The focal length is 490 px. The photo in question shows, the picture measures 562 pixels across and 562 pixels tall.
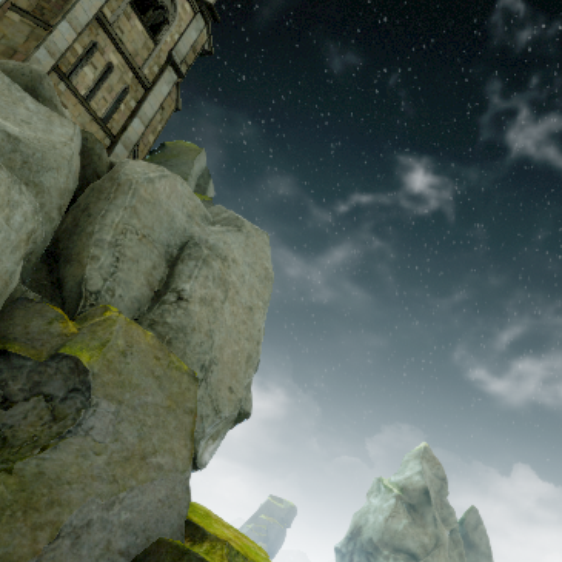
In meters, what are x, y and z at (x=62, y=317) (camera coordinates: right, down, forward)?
(-5.29, 1.02, 12.58)

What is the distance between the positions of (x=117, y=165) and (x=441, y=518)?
56.8 metres

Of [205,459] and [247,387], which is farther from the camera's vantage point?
[247,387]

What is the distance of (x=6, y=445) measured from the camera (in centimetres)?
979

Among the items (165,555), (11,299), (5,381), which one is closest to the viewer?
(165,555)

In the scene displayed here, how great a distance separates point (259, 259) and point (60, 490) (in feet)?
46.3

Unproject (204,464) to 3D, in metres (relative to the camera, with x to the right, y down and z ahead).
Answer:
(-2.92, 7.07, 18.25)

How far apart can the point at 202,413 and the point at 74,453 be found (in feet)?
23.8

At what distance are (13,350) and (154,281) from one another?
6.44m

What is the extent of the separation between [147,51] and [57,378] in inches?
750

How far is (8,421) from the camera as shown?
406 inches

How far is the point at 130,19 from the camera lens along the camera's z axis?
24.6m

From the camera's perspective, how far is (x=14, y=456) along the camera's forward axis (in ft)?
31.1

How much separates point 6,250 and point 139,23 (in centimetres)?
1711

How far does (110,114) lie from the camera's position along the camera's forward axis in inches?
923

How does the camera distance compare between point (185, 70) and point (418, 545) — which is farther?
point (418, 545)

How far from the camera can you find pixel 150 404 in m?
11.8

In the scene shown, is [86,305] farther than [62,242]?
No

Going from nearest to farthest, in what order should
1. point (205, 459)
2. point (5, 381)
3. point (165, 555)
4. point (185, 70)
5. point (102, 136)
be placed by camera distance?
point (165, 555) < point (5, 381) < point (205, 459) < point (102, 136) < point (185, 70)

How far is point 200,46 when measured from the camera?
2978cm

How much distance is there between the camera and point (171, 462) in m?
11.3

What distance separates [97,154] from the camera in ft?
61.6

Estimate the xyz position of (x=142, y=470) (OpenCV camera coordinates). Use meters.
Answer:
(-3.04, 4.22, 10.63)
